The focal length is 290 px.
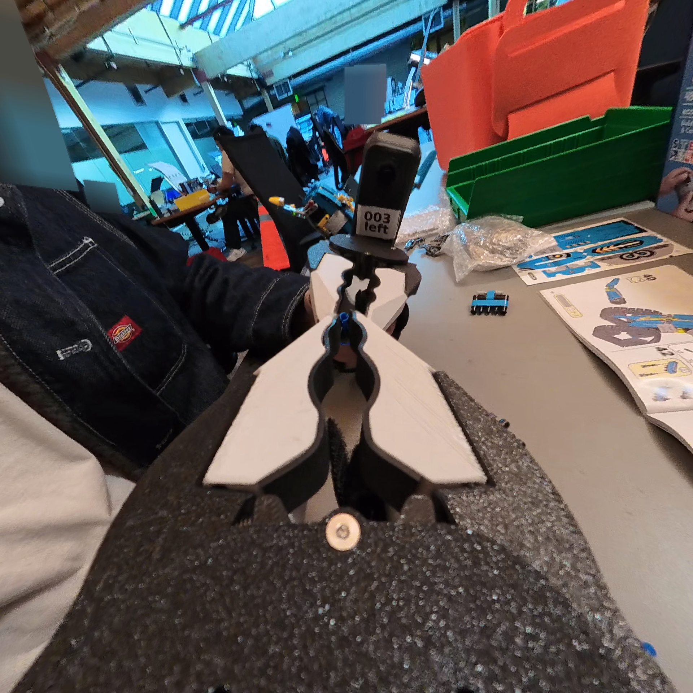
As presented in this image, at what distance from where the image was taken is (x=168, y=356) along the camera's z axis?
1.134 ft

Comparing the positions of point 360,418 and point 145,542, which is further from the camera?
point 360,418

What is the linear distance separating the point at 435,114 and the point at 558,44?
338mm

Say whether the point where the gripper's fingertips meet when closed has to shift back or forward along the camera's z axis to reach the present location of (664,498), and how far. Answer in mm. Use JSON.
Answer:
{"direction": "forward", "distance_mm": 21}

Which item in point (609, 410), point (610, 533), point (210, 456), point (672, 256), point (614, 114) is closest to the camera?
point (210, 456)

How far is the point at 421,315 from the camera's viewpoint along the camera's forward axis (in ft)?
1.28

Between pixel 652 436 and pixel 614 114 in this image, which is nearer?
pixel 652 436

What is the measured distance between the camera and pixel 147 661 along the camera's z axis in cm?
3.8

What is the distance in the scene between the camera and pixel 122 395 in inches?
11.08

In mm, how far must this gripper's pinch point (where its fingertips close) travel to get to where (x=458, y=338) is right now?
222

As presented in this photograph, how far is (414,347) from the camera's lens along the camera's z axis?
34.4 cm

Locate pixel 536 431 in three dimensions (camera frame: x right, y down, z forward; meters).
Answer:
(0.148, 0.066, 0.226)

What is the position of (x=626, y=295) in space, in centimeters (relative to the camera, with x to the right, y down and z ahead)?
(29.1, -5.3, 30.2)

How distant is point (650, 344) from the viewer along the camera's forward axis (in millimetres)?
242

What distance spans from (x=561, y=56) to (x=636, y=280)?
468mm

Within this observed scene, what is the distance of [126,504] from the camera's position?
0.06 m

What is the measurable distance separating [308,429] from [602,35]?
0.81 m

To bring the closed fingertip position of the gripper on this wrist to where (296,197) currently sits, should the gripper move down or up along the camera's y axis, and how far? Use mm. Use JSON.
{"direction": "up", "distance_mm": 676}

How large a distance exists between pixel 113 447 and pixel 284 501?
296 millimetres

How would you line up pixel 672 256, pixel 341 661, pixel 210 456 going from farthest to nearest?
1. pixel 672 256
2. pixel 210 456
3. pixel 341 661

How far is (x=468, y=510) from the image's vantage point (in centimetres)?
5.8

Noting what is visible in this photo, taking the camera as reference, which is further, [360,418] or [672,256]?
[672,256]

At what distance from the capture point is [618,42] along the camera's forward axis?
1.627 feet

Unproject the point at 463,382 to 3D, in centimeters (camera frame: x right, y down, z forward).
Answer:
(11.4, 3.5, 28.3)

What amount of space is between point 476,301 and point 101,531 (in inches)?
17.23

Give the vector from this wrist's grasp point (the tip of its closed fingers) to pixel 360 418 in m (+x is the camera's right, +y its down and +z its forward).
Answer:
(0.014, 0.086, 0.135)

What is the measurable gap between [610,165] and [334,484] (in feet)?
1.84
